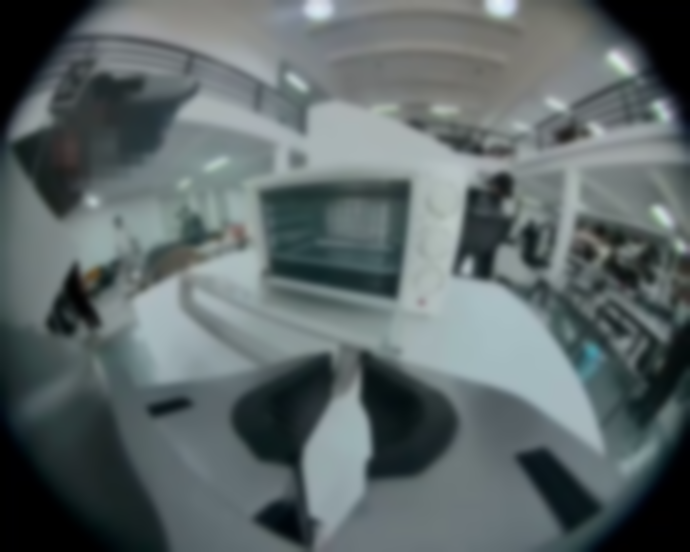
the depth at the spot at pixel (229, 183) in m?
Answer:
Approx. 4.82m
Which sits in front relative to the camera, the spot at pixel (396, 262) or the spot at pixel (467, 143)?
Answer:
The spot at pixel (396, 262)
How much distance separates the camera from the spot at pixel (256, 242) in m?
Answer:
Approx. 0.37m
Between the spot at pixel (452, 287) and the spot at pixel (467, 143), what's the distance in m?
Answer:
Approx. 5.55m
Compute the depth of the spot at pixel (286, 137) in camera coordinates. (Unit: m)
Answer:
Approx. 2.69m
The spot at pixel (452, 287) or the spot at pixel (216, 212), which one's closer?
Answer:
The spot at pixel (452, 287)
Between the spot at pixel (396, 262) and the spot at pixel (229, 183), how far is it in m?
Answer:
Approx. 7.18m
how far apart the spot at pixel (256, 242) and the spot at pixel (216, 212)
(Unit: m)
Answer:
Approx. 6.93m
